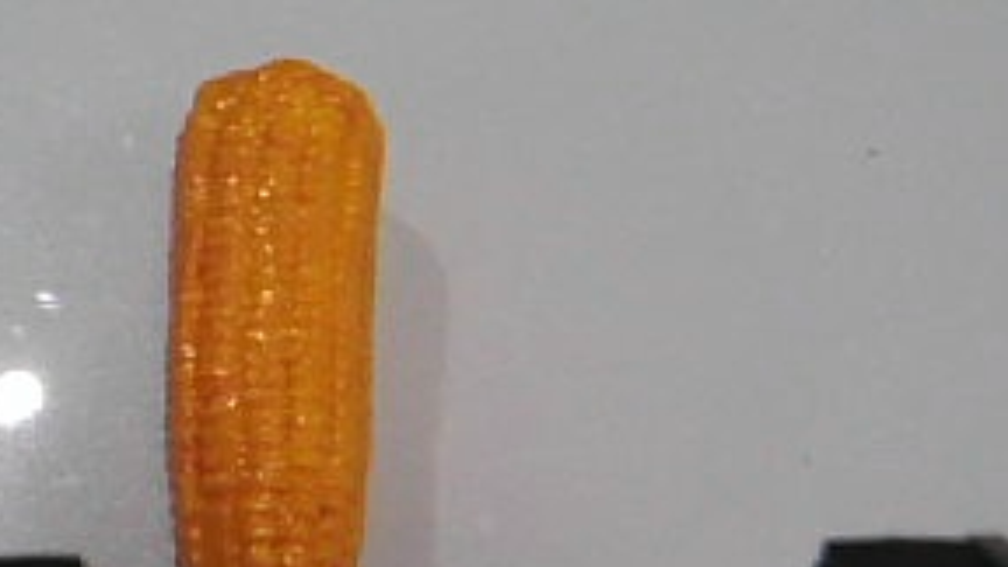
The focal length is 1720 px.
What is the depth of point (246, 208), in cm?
35.8
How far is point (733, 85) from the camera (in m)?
0.424
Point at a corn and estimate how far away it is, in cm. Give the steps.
Position in the image: (278, 169)
Endpoints: (171, 364), (370, 373)
Size in pixels = √((370 − 171)² + (373 − 364)²) = 199 px
Actual size ≈ 4.0 cm
Distance = focal length × actual size ÷ size in pixels = 1720 × 4.0 ÷ 199 = 34.6 cm
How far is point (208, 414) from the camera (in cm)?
33.6
